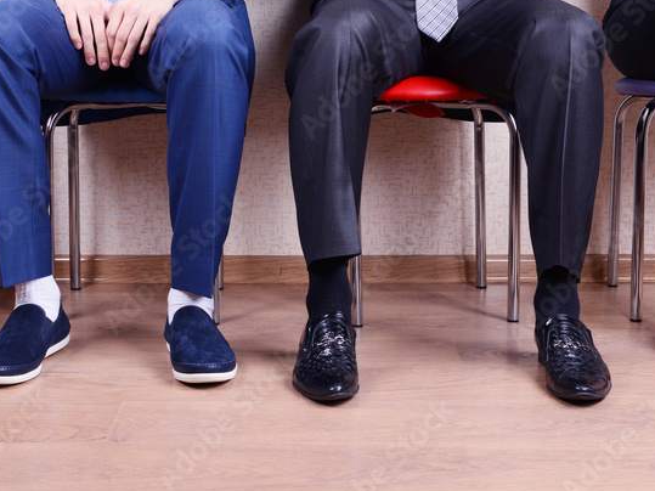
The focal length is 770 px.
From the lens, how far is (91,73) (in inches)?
52.1

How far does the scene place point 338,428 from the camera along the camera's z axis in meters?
1.03

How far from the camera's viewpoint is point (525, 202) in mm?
1952

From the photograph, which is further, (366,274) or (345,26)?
(366,274)

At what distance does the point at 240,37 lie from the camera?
1.22 m

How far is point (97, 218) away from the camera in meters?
1.87

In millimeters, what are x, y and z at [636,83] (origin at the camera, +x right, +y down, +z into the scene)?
(583, -308, 1471)

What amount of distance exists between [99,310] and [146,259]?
0.30 m

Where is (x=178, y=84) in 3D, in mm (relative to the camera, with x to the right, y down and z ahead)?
(-237, -254, 1191)

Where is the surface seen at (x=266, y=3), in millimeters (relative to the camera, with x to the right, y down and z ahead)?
(-145, -575, 1789)

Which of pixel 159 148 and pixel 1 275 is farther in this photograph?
pixel 159 148

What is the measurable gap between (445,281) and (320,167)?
0.86 m

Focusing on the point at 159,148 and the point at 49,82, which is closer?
the point at 49,82

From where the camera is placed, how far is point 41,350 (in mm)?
1194

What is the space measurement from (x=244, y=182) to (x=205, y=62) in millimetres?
711

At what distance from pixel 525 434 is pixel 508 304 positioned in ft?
1.94

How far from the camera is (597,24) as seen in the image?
122 cm

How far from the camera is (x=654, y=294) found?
180cm

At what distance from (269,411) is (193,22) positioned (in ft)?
2.00

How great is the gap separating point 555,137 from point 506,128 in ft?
2.40

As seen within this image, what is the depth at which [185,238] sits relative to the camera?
121cm
